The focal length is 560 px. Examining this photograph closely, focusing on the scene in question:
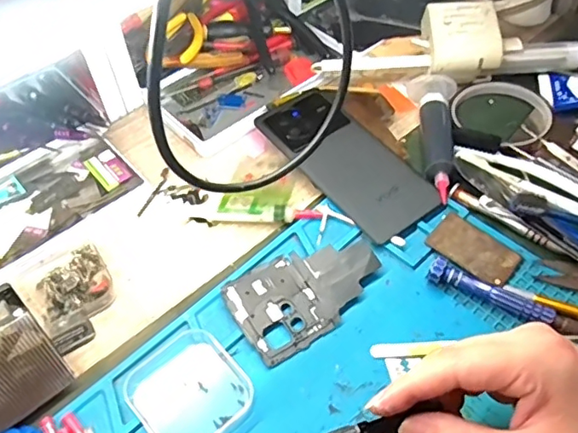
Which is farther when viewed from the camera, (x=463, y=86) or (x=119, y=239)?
(x=463, y=86)

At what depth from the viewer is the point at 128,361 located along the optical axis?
0.36 metres

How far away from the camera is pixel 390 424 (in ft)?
0.89

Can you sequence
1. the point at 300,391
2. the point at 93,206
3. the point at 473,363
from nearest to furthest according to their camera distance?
the point at 473,363 → the point at 300,391 → the point at 93,206

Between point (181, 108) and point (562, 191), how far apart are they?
1.095 feet

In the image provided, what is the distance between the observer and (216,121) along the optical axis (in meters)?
0.51

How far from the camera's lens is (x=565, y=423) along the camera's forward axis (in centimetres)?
24.3

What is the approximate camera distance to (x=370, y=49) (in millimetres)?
547

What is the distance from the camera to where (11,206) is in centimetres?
44.9

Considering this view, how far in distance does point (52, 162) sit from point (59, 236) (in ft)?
0.29

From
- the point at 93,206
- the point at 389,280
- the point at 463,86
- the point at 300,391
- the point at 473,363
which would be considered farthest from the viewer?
the point at 463,86

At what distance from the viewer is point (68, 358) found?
0.37 m

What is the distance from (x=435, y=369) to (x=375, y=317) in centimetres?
11.5

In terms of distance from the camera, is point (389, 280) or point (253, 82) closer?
point (389, 280)

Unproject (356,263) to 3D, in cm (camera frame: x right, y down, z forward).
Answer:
(4.8, 3.3, 39.3)

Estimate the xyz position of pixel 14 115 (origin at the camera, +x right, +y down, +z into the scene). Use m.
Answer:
(-0.247, -0.091, 0.502)

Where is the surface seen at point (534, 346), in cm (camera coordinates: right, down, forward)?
(11.1, 5.9, 25.2)

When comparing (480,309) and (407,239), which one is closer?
(480,309)

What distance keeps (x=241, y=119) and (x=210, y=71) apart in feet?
0.23

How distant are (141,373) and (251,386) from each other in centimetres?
7.1

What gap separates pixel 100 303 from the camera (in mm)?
392

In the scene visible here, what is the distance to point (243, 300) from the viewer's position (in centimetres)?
37.8

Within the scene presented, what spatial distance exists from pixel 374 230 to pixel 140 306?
0.18 metres
